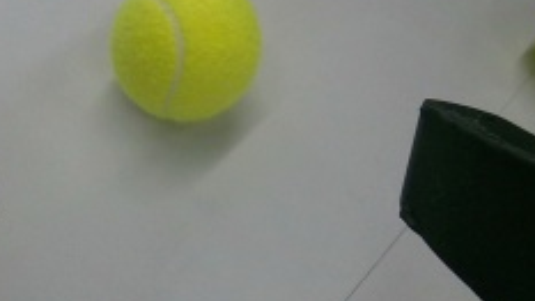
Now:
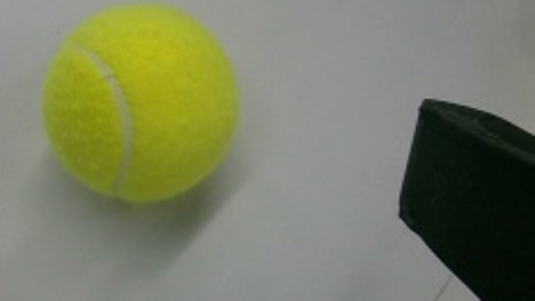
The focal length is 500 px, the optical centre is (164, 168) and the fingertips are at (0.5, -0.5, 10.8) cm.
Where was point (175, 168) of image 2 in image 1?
[213, 83]
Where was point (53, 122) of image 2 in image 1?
[121, 49]
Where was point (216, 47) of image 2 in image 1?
out of view
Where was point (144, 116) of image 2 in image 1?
[193, 39]
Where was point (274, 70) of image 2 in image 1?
[288, 37]
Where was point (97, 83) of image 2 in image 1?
[158, 16]
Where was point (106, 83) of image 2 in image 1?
[165, 16]
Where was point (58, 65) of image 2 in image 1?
[126, 7]
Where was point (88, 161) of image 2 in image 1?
[148, 77]
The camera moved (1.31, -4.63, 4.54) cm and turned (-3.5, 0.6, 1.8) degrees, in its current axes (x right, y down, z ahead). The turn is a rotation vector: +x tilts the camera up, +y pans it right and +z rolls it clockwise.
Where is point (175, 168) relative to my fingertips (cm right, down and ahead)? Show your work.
Match in image 1: (213, 83)
Lens distortion: small
With the camera's turn undone = (213, 83) rotated by (3.5, -0.6, -1.8) degrees = (205, 50)
Parallax in y = 50 - 168 = -118 px
Pixels from centre = 50 - 168 = -118 px
Depth = (focal length * move down - pixels from centre * move ahead) / parallax = (500 * (-4.63) - (-118) * 4.54) / (-118) = (-2315 - (-535.72)) / (-118) = -1779.28 / (-118) = 15.1 cm
Right of the camera = (x - centre x) * depth / focal length = (175 - 164) * 15.1 / 500 = 0.3 cm
Down from the camera = (y - centre y) * depth / focal length = (168 - 168) * 15.1 / 500 = 0.0 cm
Offset = (right, down, depth) - fingertips = (0.3, 0.0, 15.1) - (0.5, -0.5, 10.8) = (-0.2, 0.5, 4.3) cm
Between the fingers? no
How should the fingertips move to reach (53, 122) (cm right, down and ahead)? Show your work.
Match in image 1: (121, 49)
Lens distortion: small
With the camera's turn undone = (121, 49) rotated by (3.5, -0.6, -1.8) degrees = (111, 18)
Parallax in y = 18 - 122 = -104 px
Pixels from centre = 18 - 168 = -150 px
Depth = (focal length * move down - pixels from centre * move ahead) / parallax = (500 * (-4.63) - (-150) * 4.54) / (-104) = (-2315 - (-681)) / (-104) = -1634 / (-104) = 15.7 cm
Right of the camera = (x - centre x) * depth / focal length = (53 - 164) * 15.7 / 500 = -3.5 cm
Down from the camera = (y - centre y) * depth / focal length = (122 - 168) * 15.7 / 500 = -1.4 cm
Offset = (right, down, depth) - fingertips = (-3.5, -1.4, 15.7) - (0.5, -0.5, 10.8) = (-4.0, -0.9, 4.9) cm
Between the fingers? no
